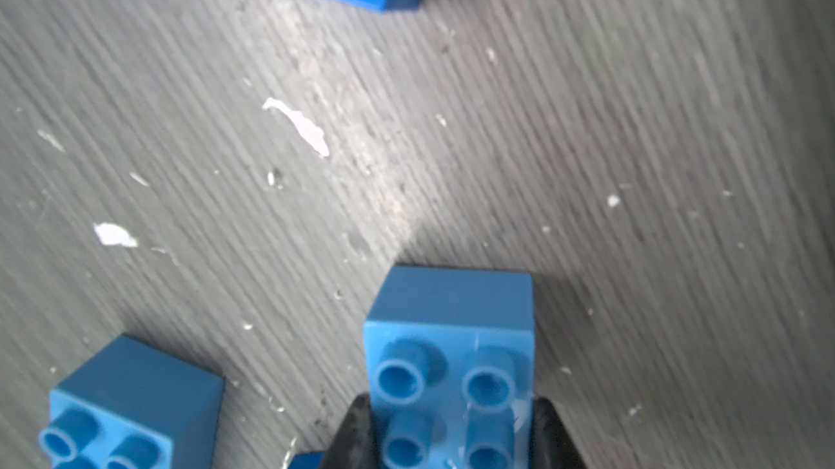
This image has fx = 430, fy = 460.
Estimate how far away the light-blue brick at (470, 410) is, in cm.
8.0
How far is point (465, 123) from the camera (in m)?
0.084
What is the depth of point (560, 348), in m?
0.097
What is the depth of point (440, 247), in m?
0.093
